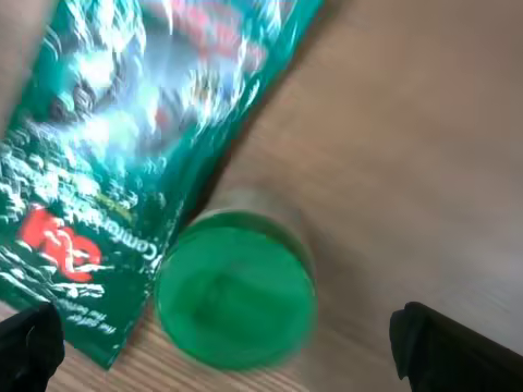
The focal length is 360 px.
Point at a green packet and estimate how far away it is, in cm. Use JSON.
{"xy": [157, 69], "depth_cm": 19.0}
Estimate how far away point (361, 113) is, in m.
0.19
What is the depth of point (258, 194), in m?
0.21
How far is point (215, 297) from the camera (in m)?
0.14
